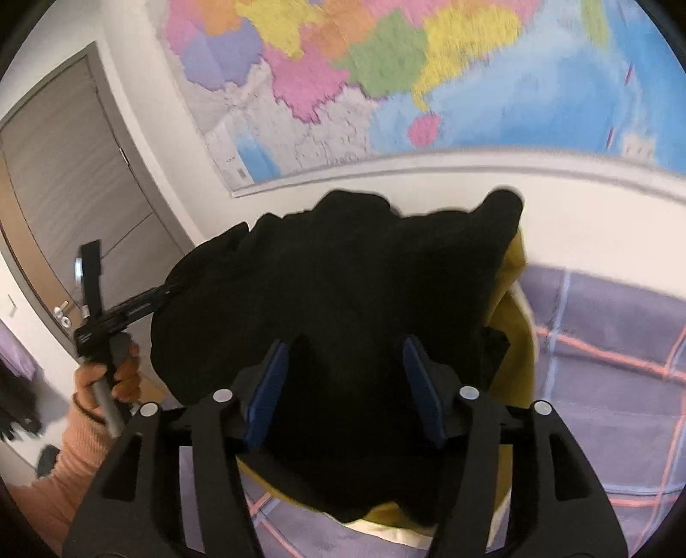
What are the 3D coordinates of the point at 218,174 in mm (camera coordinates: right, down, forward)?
(-301, -249, 558)

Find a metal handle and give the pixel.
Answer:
(66, 322)

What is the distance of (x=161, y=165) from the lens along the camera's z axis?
3.061ft

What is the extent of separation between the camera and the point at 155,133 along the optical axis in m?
0.720

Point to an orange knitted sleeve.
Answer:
(77,452)

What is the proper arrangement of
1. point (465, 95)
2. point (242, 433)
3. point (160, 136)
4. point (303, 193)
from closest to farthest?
point (242, 433), point (465, 95), point (303, 193), point (160, 136)

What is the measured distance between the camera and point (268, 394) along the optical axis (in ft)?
0.278

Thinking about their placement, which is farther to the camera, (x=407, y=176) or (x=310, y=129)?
(x=310, y=129)

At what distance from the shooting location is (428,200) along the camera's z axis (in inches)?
9.75

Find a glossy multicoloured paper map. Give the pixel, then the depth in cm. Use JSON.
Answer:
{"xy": [386, 77], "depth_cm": 18.2}

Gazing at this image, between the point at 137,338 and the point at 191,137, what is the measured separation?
1.054 metres

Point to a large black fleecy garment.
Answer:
[343, 301]

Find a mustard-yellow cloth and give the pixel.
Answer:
(515, 309)

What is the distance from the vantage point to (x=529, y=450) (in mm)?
48

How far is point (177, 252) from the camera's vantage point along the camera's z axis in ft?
3.824

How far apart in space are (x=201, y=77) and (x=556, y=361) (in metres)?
0.647

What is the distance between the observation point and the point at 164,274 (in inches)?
44.46

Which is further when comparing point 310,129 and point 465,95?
point 310,129

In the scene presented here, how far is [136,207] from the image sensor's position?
0.959m

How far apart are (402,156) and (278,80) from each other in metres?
0.188

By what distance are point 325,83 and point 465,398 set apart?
0.290 m

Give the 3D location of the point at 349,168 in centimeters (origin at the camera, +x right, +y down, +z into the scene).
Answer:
(0.8, -12.6, 29.0)
